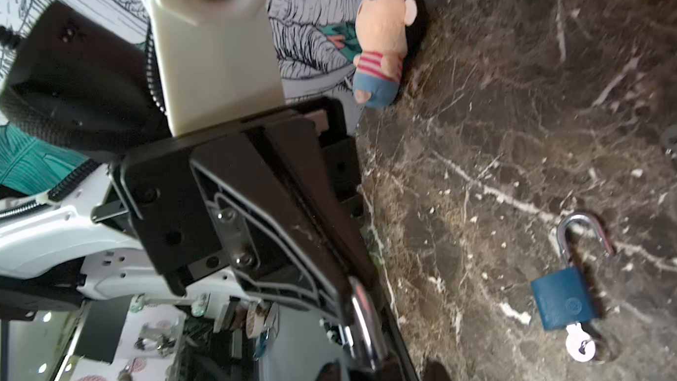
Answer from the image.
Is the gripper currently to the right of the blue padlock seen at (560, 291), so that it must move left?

No

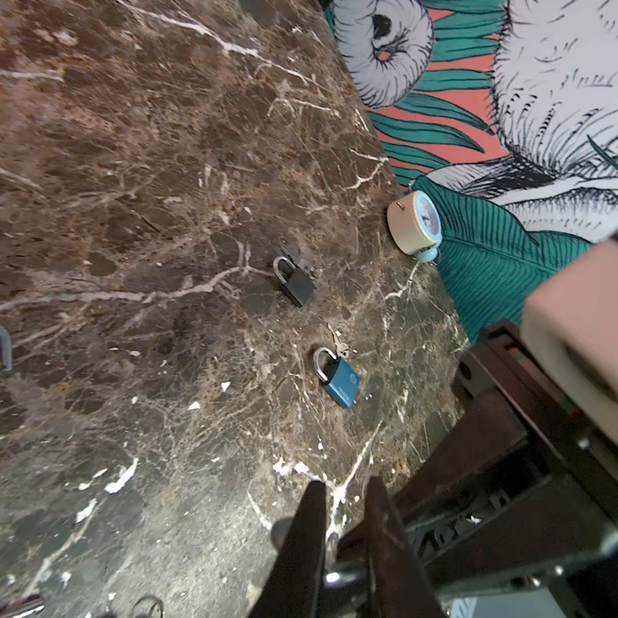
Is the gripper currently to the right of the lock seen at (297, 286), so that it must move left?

Yes

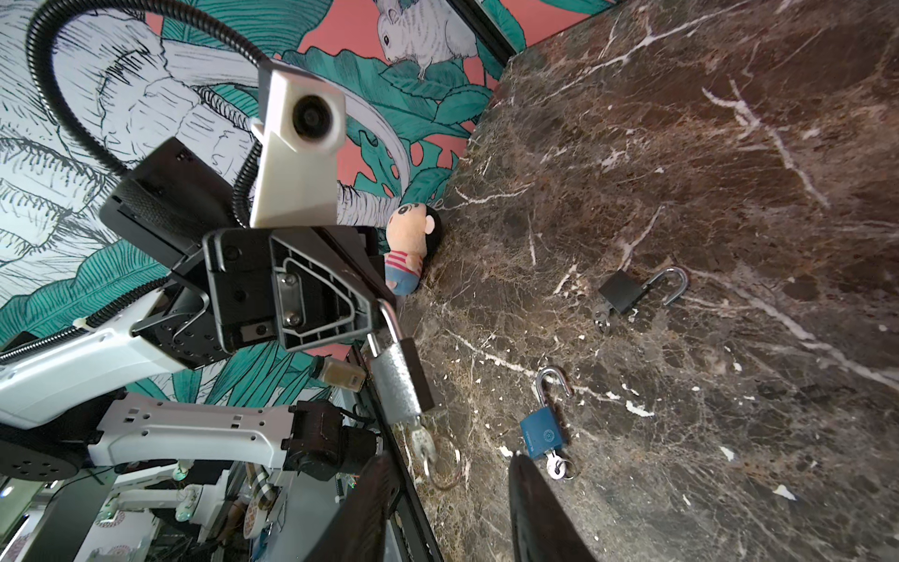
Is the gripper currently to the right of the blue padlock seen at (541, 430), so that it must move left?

No

